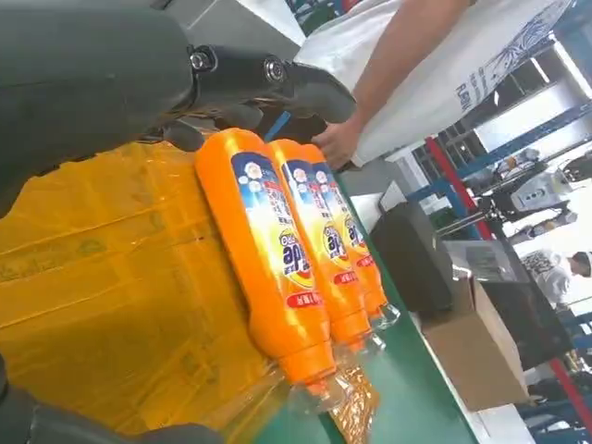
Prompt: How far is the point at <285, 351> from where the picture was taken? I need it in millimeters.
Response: 380 millimeters

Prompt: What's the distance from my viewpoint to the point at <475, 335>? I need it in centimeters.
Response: 86.4 centimeters

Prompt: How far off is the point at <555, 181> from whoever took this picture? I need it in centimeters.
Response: 282.3 centimeters

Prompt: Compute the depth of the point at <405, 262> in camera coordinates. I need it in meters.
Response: 0.898 meters

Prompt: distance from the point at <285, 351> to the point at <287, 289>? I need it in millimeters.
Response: 59 millimeters

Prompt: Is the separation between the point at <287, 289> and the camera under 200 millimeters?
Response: nope

